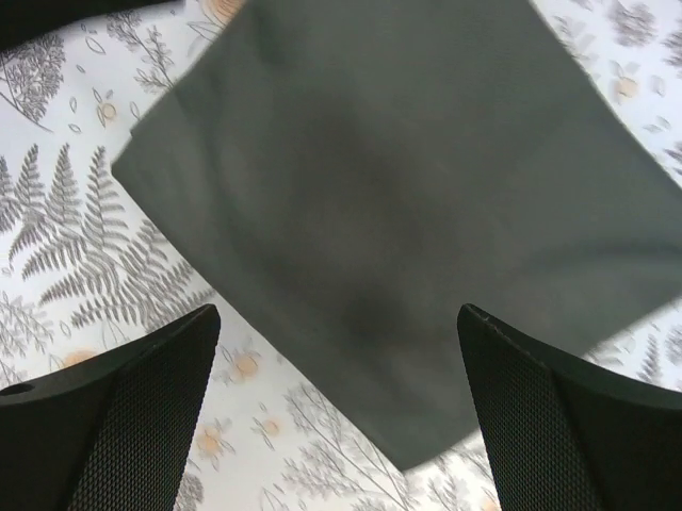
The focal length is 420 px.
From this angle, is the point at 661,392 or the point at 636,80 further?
the point at 636,80

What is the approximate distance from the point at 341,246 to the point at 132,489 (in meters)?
0.15

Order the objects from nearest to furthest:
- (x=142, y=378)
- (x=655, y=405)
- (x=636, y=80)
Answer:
(x=655, y=405) → (x=142, y=378) → (x=636, y=80)

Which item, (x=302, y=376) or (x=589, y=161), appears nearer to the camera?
(x=589, y=161)

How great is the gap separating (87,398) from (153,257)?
0.564 ft

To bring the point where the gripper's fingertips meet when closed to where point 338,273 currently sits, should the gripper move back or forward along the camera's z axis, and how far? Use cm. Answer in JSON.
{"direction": "forward", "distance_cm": 7.8}

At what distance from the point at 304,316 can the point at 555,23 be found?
0.630 feet

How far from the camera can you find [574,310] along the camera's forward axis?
224 millimetres

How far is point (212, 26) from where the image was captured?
20.5 cm

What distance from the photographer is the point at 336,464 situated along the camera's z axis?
254 millimetres

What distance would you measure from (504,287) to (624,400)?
0.535 ft

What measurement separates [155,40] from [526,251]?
21.8 centimetres

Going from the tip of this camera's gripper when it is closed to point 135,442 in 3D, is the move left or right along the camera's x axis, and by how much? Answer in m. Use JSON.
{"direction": "left", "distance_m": 0.043}

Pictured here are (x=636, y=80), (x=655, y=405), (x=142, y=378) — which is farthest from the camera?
(x=636, y=80)

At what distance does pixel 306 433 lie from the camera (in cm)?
25.0

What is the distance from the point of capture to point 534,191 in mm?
212

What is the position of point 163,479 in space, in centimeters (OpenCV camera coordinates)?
(-4.4, 5.5, 10.4)

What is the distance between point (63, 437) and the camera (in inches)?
2.63

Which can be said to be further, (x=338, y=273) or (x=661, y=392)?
(x=338, y=273)

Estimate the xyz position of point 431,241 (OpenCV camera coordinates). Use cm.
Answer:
(4.7, -1.0, 22.1)

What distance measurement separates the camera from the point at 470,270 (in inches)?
8.77

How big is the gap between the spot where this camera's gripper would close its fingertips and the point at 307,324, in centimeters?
8.9

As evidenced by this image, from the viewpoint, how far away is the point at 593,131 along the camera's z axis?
204mm

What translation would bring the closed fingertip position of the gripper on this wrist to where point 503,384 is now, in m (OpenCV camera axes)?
(0.043, 0.013, -0.042)

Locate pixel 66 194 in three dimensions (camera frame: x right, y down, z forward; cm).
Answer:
(-15.1, -3.6, 22.8)

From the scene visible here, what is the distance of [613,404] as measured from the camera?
65 millimetres

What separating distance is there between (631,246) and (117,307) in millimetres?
283
